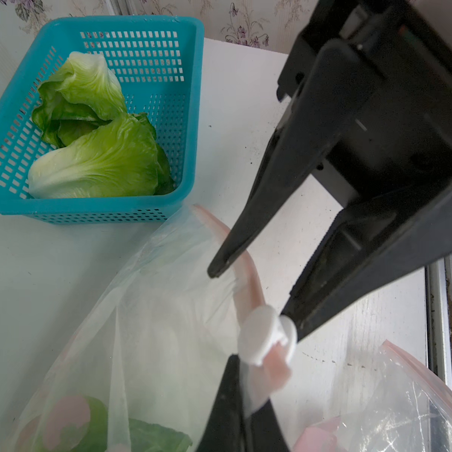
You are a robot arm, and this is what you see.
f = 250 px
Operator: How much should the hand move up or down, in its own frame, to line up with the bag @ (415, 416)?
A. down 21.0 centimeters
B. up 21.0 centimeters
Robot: A
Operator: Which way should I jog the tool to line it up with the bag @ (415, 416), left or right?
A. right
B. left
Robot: A
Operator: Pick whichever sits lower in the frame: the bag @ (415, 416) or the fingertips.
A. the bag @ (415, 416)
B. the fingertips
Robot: A
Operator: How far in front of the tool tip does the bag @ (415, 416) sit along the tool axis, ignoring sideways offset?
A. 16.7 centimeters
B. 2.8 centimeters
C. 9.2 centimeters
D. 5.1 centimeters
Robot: C
